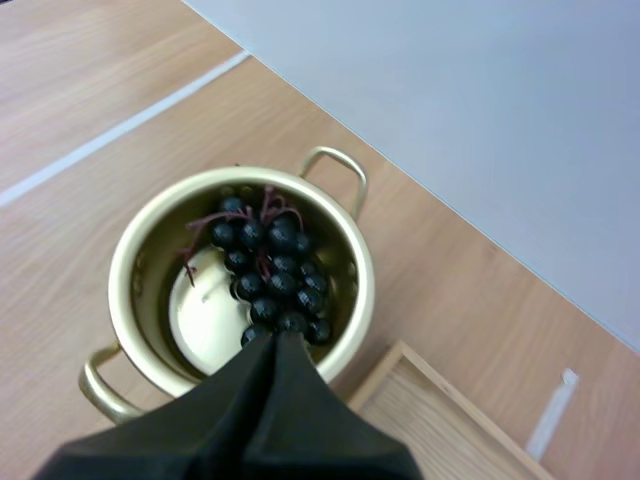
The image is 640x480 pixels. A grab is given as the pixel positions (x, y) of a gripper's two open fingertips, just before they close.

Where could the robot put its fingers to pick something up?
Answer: [[92, 425], [142, 376]]

